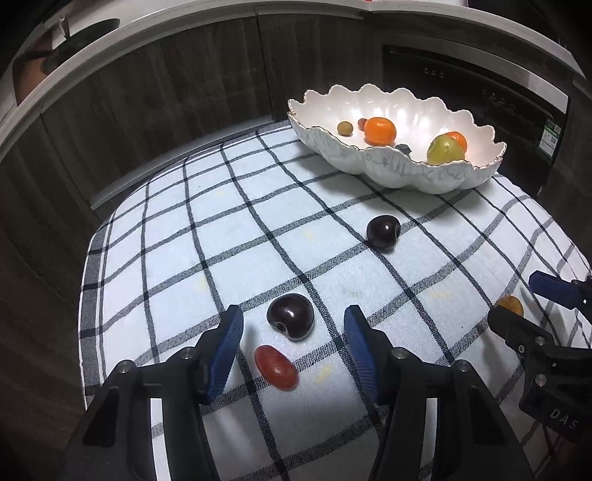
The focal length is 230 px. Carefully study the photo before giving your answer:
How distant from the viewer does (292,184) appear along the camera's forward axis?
0.241 metres

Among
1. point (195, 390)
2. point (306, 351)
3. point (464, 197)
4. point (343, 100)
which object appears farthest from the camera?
point (343, 100)

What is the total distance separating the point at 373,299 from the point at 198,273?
13.7cm

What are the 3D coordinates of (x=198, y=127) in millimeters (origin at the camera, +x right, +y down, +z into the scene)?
(-248, -325, 493)

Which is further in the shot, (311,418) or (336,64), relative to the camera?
(336,64)

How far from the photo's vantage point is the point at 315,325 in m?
0.142

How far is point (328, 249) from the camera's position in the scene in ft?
0.589

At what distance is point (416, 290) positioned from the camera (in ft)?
0.482

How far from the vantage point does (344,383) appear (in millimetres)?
115

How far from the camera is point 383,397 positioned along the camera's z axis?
60mm

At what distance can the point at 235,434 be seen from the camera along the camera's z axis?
9.8 centimetres

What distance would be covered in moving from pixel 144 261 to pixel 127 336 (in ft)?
0.257

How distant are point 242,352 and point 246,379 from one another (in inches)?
0.71

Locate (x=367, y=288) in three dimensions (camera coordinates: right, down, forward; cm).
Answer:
(5.3, 2.6, 15.4)

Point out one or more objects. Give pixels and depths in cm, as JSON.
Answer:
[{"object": "red grape", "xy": [276, 367], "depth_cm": 11.4}]

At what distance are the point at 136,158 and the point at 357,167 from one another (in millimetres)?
561

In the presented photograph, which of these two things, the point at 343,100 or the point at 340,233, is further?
the point at 343,100

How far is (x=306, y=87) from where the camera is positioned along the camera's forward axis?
21.41 inches
